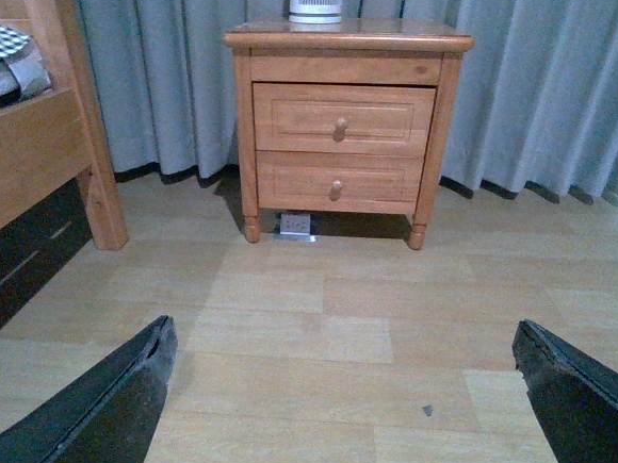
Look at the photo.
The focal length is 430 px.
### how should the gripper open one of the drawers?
Grip the round knob at the drawer's centre and pull straight out slowly.

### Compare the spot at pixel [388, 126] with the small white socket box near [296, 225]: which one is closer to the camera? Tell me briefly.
The spot at pixel [388, 126], it seems.

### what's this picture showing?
It's a wrist-camera view of a bedroom-like scene with wooden furniture standing on a pale wood floor in front of curtains.

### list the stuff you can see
A wooden two-drawer nightstand, blue-grey curtains, part of a wooden bed frame, a small grey-white box on the floor, a white ribbed object up top, and two dark gripper fingers.

